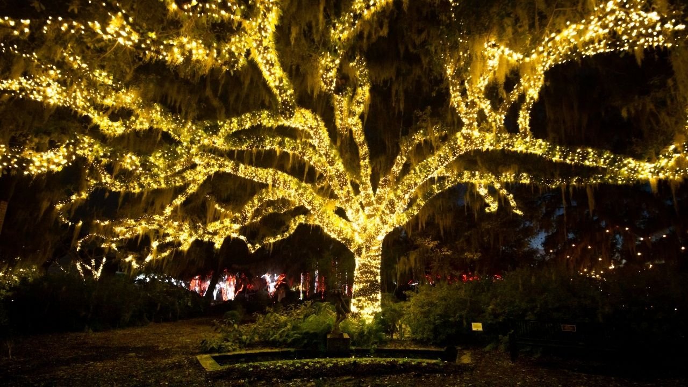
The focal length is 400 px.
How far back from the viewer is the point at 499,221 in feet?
62.3

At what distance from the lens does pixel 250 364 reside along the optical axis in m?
5.68

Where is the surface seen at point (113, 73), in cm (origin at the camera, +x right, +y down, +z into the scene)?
(-408, -212, 714)

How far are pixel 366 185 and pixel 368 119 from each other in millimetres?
2745

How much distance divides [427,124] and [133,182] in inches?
255

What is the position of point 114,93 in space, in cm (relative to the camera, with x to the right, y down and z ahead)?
(-408, -177, 718)

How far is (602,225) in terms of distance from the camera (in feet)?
49.8

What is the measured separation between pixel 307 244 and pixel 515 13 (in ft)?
62.2

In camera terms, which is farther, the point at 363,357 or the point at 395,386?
the point at 363,357

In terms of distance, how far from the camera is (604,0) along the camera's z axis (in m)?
6.28

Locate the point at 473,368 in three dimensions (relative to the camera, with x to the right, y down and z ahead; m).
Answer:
(1.79, 2.41, 5.57)

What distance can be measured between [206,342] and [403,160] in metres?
5.79

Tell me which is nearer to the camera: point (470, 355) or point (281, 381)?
point (281, 381)

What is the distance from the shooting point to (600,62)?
10188 millimetres

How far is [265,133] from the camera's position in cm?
1001

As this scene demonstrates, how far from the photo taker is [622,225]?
14086 millimetres

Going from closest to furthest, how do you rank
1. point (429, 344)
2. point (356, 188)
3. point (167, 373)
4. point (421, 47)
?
point (167, 373) → point (429, 344) → point (421, 47) → point (356, 188)

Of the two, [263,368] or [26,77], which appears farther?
[26,77]

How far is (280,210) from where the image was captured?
433 inches

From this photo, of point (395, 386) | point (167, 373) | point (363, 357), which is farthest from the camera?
point (363, 357)

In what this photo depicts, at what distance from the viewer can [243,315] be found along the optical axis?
1576 centimetres

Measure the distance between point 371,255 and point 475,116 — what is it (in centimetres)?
394

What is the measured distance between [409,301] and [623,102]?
6.77m
